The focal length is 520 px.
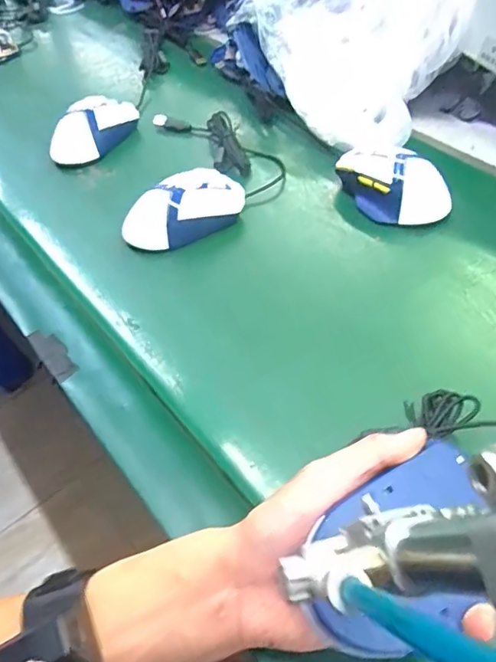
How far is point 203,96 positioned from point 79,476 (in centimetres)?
90.5

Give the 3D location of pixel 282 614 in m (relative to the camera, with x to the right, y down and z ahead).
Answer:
(0.017, 0.141, 0.260)

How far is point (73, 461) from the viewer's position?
1256 millimetres

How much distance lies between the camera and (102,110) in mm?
643

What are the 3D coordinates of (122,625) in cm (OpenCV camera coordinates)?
(-6.4, 15.0, 26.6)

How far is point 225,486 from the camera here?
0.379 metres

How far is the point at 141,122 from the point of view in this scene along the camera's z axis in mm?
686

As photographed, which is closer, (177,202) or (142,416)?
(142,416)

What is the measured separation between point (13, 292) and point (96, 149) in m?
0.248

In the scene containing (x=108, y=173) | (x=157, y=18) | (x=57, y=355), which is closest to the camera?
(x=57, y=355)

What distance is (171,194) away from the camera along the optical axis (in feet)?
1.660

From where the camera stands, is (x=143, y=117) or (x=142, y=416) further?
(x=143, y=117)

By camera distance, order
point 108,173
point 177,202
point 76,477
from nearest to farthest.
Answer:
point 177,202 → point 108,173 → point 76,477

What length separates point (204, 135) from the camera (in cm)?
65.7

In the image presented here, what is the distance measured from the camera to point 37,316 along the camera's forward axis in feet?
1.540

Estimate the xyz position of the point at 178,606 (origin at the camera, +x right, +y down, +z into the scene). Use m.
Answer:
(-0.036, 0.141, 0.269)

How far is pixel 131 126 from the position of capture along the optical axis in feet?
2.212

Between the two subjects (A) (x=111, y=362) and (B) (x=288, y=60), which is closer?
(A) (x=111, y=362)

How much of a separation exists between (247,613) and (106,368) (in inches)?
8.78

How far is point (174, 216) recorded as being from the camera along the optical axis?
506mm

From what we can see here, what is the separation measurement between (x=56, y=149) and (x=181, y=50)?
12.46 inches

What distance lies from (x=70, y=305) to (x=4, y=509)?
0.991m

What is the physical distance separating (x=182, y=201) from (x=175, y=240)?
1.49 inches
